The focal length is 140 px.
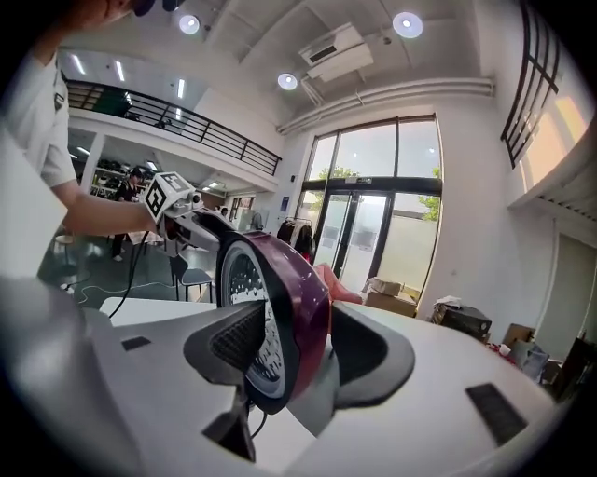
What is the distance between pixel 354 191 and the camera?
3.098 m

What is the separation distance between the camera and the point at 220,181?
17.016 ft

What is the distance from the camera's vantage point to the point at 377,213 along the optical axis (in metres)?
2.687

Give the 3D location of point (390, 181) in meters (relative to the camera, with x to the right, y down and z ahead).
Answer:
(1.878, -1.101, 2.517)

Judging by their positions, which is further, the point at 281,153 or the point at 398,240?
the point at 281,153

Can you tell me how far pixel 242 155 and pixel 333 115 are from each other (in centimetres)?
300.6

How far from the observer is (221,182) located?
5052 millimetres

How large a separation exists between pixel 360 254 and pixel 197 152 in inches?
187.23

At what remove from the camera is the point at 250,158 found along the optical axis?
13.693 ft

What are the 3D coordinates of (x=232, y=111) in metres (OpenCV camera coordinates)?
(-2.080, -3.864, 3.335)

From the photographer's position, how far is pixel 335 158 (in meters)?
3.625

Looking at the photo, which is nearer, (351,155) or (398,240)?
(398,240)

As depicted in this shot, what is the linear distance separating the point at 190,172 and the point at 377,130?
6557mm

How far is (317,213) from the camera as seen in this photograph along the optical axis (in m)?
3.774

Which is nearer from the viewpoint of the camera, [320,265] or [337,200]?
[320,265]

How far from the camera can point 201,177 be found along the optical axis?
17.235ft

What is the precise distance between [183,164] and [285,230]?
4.220 meters

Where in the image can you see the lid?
(303, 299)
